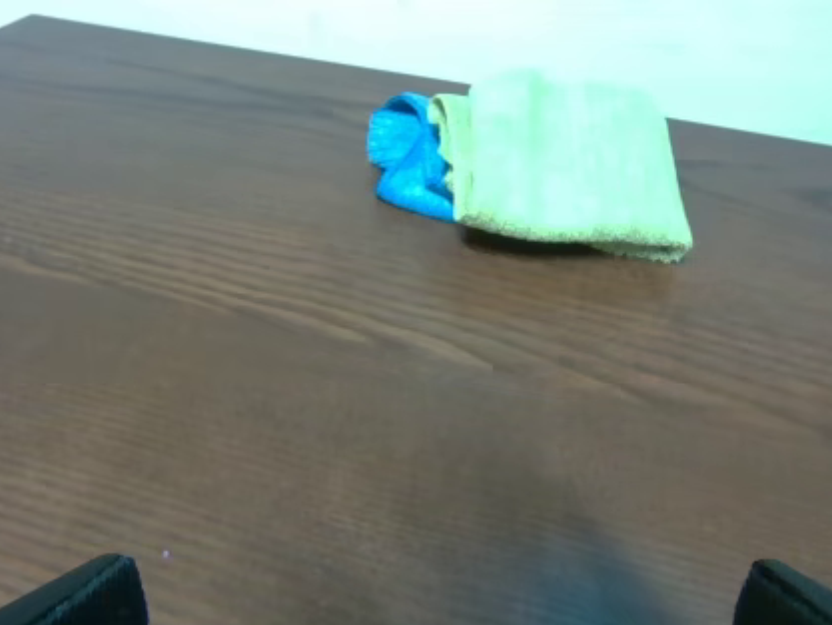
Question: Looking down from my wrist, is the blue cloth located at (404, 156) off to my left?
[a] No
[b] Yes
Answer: [b] Yes

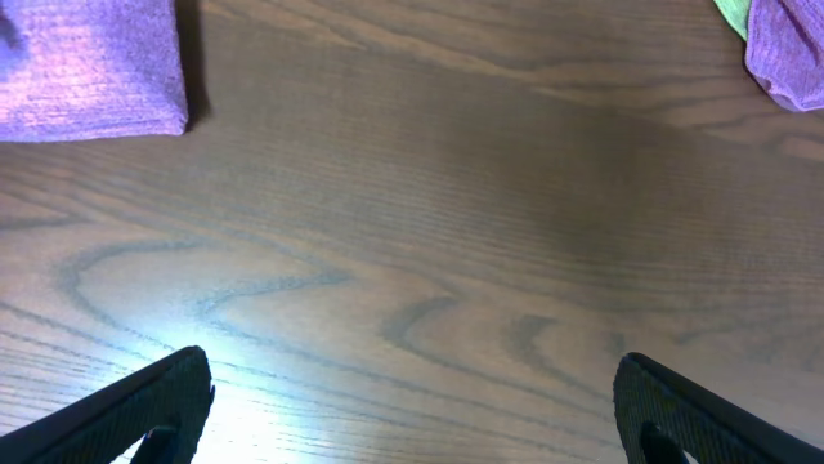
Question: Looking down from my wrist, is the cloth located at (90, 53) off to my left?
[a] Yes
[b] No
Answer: [a] Yes

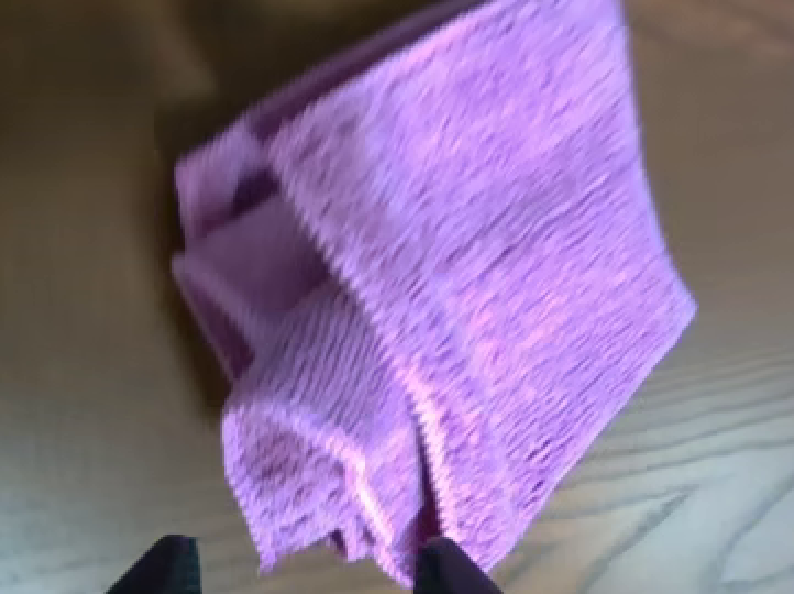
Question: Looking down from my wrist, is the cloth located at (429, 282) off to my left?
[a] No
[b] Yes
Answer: [a] No

